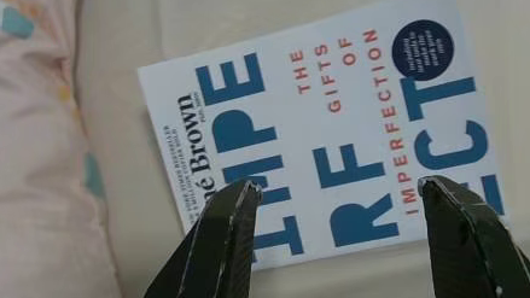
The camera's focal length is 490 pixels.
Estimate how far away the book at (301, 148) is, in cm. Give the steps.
Physical size ≈ 20.5 cm
Opposite edges: (170, 186), (482, 96)
Size in the image = √((482 - 170)² + (186 - 96)²) = 325 px
Depth = focal length · physical size / size in the image = 490 · 20.5 / 325 = 30.9 cm
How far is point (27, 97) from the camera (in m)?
0.324
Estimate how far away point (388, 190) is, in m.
0.302
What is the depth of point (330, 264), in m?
0.314
